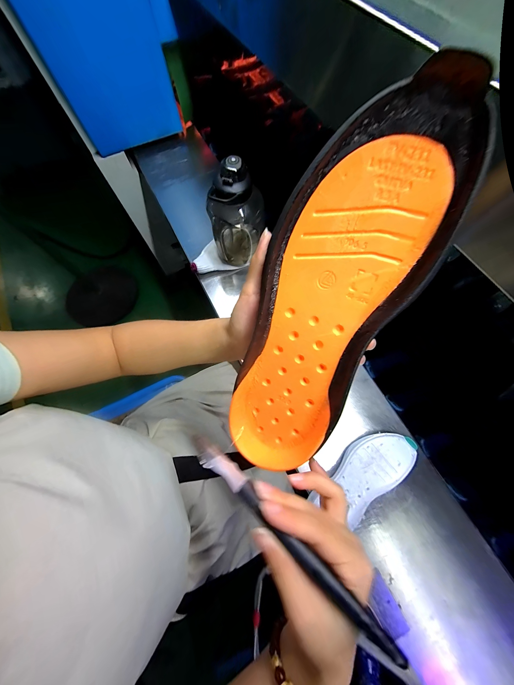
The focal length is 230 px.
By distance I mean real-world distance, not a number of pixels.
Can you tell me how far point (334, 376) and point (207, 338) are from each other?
0.135m

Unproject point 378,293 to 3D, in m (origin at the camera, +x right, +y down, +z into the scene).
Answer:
(0.093, -0.038, 0.177)

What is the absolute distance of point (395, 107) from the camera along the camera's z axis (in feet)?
0.443

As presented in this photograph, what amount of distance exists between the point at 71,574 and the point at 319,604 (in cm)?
14.7

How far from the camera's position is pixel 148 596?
0.178 m

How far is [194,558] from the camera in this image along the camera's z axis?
11.62 inches

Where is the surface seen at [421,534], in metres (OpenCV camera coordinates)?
(0.284, 0.332, 0.399)

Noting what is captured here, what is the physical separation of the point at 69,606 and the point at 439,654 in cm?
54.9

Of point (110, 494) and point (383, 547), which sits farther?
point (383, 547)

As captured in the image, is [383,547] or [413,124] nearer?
[413,124]

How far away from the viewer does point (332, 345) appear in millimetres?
195

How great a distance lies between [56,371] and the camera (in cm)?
21.8

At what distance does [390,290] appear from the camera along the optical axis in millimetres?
174

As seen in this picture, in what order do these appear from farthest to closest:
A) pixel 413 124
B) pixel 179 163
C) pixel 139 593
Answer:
pixel 179 163 → pixel 139 593 → pixel 413 124

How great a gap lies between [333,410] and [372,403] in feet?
1.129

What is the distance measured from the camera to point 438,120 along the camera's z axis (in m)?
0.131

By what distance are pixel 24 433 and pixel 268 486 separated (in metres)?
0.184

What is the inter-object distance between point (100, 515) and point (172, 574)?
0.110 meters

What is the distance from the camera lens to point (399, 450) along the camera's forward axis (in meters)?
0.424

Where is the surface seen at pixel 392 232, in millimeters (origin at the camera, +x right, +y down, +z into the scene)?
(96, -78, 163)

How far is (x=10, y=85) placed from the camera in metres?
1.103

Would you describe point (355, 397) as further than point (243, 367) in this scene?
Yes

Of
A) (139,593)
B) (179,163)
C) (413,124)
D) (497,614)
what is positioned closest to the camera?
(413,124)
